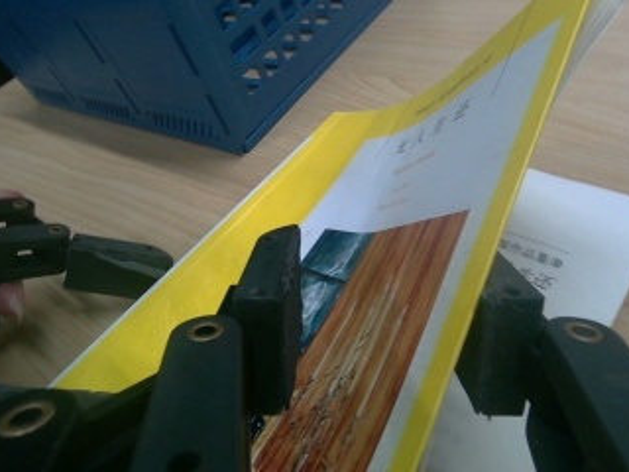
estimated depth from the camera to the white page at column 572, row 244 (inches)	6
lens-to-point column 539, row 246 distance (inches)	6
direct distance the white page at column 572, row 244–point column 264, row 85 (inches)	7
